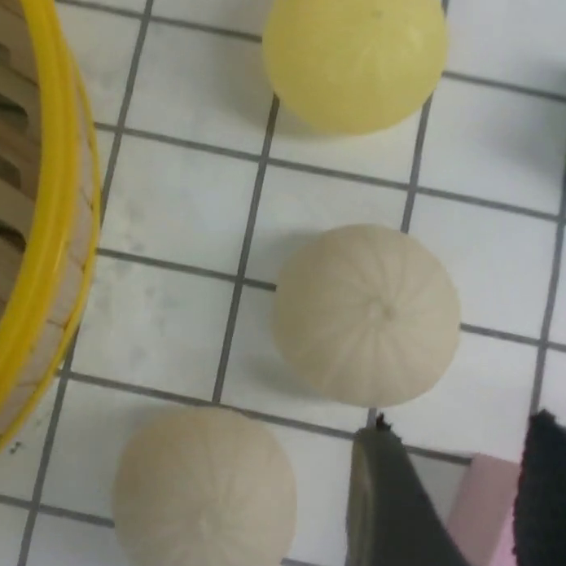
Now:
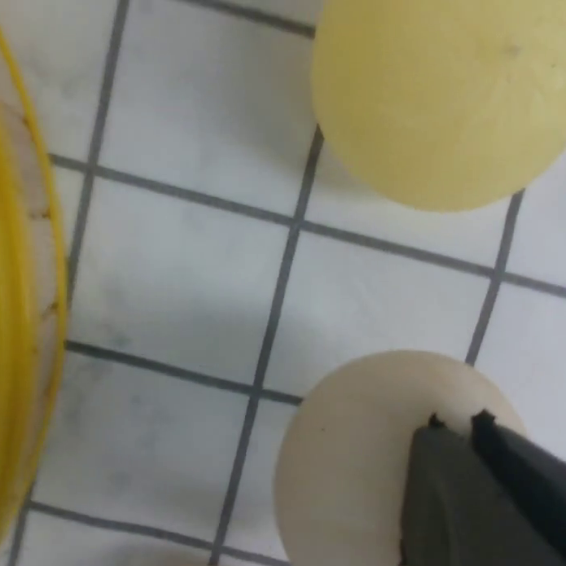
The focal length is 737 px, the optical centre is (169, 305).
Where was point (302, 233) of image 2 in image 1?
[268, 166]
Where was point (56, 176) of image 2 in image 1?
[96, 133]
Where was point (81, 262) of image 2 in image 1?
[112, 193]
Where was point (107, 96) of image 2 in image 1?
[128, 81]
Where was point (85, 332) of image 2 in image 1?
[113, 241]
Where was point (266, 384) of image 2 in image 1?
[247, 275]
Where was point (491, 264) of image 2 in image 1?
[406, 181]
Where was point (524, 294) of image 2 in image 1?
[435, 201]
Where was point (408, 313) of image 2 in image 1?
[348, 219]
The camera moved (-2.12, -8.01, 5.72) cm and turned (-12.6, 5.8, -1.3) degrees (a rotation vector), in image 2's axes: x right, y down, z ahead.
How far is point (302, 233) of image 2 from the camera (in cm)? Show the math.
In image 1: (268, 166)
Lens distortion: small
With the camera's turn undone = (268, 166) rotated by (12.6, -5.8, 1.3) degrees = (202, -8)
Disparity in y = -8 - 233 = -241 px
Pixels from centre = -8 - 305 = -313 px
Depth = (focal length × move down - pixels from centre × move ahead) / disparity = (737 × (-8.01) - (-313) × 5.72) / (-241) = (-5903.37 - (-1790.36)) / (-241) = -4113.01 / (-241) = 17.1 cm
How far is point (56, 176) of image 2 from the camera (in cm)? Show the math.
In image 1: (96, 133)
Lens distortion: small
With the camera's turn undone = (96, 133) rotated by (12.6, -5.8, 1.3) degrees = (16, -58)
Disparity in y = -58 - 176 = -234 px
Pixels from centre = -58 - 305 = -363 px
Depth = (focal length × move down - pixels from centre × move ahead) / disparity = (737 × (-8.01) - (-363) × 5.72) / (-234) = (-5903.37 - (-2076.36)) / (-234) = -3827.01 / (-234) = 16.4 cm
